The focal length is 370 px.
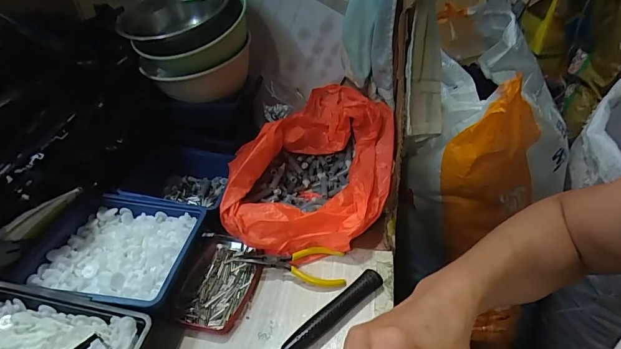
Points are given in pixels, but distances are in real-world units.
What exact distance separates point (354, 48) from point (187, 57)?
235mm

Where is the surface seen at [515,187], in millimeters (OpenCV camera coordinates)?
(295, 19, 531)

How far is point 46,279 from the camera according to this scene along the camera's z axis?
393 millimetres

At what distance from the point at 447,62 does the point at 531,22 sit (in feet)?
3.985

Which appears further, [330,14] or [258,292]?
[330,14]

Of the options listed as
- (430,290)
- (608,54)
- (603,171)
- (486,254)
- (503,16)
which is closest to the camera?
(430,290)

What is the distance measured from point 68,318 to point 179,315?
10.2 centimetres

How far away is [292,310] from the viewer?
1.339 ft

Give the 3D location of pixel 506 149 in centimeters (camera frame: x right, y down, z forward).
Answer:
(25.6, -3.2, 48.4)

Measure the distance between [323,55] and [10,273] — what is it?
0.486m

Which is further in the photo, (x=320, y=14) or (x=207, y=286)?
(x=320, y=14)

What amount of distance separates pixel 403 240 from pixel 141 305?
49.8 cm

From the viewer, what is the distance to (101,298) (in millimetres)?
360

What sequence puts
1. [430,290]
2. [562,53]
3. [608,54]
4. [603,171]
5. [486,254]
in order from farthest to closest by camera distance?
[562,53]
[608,54]
[603,171]
[486,254]
[430,290]

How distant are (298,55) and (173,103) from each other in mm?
215

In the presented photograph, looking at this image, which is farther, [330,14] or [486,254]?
[330,14]

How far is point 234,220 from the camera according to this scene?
449 millimetres

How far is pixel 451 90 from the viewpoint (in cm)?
58.5

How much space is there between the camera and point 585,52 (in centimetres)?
145.7

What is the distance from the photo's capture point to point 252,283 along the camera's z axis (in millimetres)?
431

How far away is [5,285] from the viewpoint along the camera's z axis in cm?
35.3

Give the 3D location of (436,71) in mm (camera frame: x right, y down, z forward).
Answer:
(180, -146, 527)

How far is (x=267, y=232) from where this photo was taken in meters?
0.446
